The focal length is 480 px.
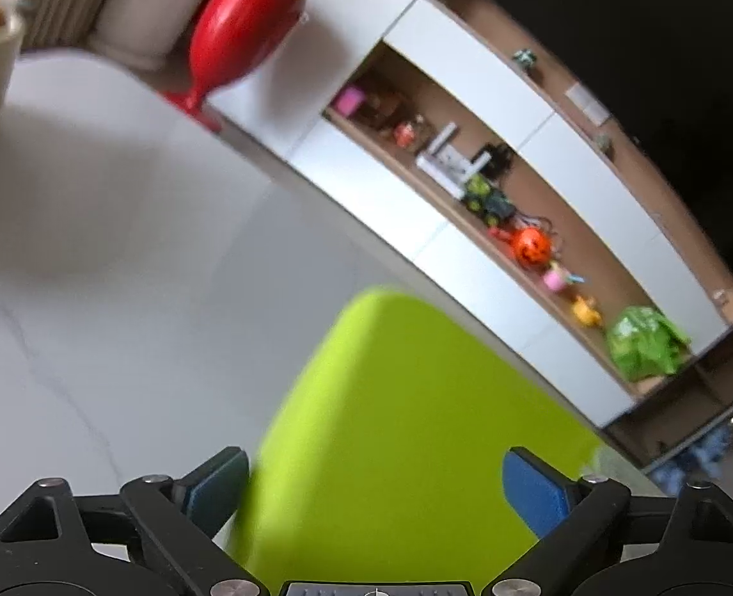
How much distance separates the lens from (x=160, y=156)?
21.30 inches

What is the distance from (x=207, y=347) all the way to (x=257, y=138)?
163.3cm

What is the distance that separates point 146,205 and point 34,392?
0.26m

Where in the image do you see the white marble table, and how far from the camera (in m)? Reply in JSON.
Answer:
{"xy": [55, 299], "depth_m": 0.325}

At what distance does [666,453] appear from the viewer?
1.88 metres

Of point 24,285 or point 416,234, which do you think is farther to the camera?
point 416,234

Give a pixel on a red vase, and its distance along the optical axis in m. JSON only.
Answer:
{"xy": [240, 36], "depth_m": 1.362}

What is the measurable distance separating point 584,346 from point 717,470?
125.6 cm

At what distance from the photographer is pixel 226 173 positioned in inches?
23.89

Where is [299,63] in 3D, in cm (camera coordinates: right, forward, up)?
(-26.8, 171.4, 93.2)

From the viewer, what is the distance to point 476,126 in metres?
1.91

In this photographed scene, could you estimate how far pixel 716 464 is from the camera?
193.3 centimetres

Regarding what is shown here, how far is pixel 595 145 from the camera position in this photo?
1.59m

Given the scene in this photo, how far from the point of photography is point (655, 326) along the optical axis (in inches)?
68.35

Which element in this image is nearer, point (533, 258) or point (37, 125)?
point (37, 125)

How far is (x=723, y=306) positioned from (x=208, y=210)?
2.08 m

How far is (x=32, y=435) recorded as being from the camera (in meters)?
0.25

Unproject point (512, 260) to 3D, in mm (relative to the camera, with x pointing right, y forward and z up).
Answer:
(565, 1806, 152)

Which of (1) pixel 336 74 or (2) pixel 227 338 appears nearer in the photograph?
(2) pixel 227 338

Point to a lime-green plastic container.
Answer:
(407, 427)
